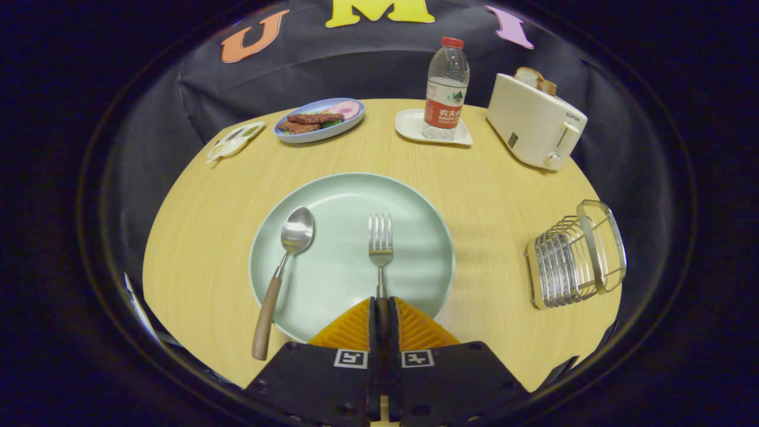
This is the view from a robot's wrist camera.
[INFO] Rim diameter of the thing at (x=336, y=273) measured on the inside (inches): 7.6
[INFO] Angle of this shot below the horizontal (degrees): 58
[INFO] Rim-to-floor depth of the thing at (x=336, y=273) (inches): 0.8
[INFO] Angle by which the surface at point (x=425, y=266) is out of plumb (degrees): 76
